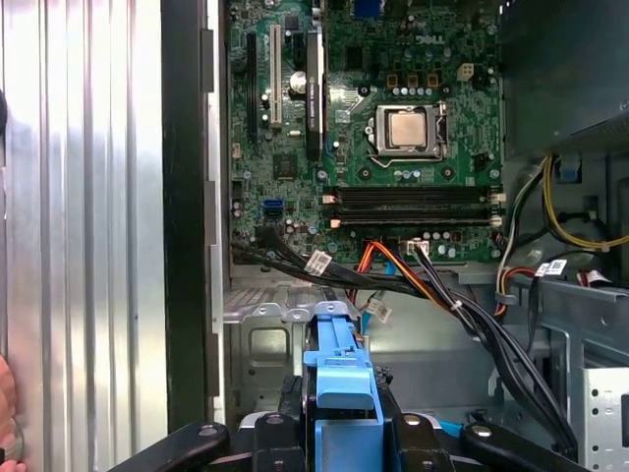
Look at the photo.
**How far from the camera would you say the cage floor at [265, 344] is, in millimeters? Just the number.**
361

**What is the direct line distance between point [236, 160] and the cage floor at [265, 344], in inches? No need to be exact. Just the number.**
7

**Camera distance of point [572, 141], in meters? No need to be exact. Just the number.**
0.29

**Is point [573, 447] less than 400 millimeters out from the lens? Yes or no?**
yes

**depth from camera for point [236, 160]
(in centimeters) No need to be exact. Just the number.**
34

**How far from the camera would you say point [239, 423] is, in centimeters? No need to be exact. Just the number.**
36

